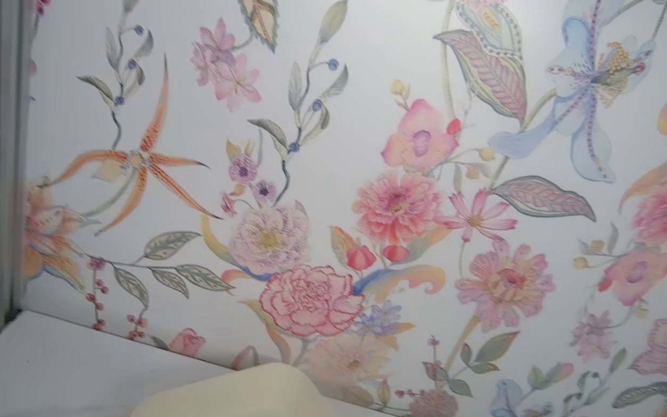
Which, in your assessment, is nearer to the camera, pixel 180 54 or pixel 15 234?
pixel 180 54

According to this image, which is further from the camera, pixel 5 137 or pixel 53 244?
pixel 53 244

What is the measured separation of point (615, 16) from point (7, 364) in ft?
2.79

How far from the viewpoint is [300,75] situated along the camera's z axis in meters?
0.45

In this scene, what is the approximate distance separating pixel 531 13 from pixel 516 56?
0.140 feet

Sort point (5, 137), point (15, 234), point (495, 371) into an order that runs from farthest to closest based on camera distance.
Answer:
point (495, 371) > point (15, 234) > point (5, 137)

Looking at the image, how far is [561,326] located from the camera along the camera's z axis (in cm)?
59.7

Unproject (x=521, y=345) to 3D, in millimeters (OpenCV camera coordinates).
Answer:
(308, 214, 603)

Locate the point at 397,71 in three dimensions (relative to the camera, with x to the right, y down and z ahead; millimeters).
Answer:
(76, -155, 459)

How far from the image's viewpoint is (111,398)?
1.462ft

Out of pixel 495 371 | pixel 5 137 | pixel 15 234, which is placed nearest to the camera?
pixel 5 137

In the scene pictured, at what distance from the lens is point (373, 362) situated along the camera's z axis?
594 millimetres

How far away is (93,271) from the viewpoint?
51.5cm

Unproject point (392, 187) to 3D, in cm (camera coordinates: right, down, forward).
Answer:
(7.9, -2.5, 50.3)

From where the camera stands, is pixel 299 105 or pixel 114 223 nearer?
pixel 299 105

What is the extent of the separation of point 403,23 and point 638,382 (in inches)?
27.56

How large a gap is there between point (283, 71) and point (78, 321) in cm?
48.5

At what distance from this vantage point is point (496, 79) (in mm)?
472

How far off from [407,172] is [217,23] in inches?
11.44

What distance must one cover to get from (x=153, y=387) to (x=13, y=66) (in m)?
0.42

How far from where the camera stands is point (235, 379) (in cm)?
46.8

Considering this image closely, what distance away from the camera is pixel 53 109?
442 mm

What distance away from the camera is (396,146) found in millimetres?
487
